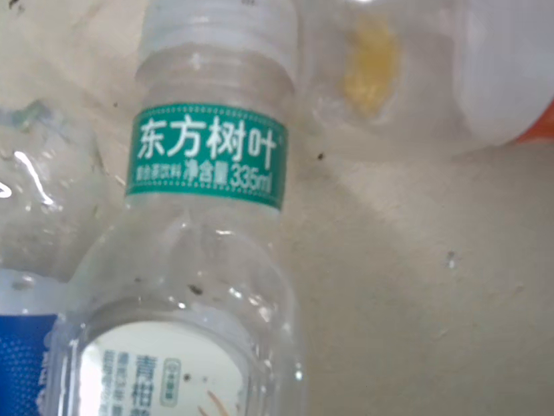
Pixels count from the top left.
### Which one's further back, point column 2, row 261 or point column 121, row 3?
point column 121, row 3

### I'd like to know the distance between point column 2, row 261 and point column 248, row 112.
2.4 inches

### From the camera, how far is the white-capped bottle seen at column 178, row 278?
3.5 inches

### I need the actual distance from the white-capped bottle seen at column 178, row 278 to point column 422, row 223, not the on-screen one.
3.3 inches

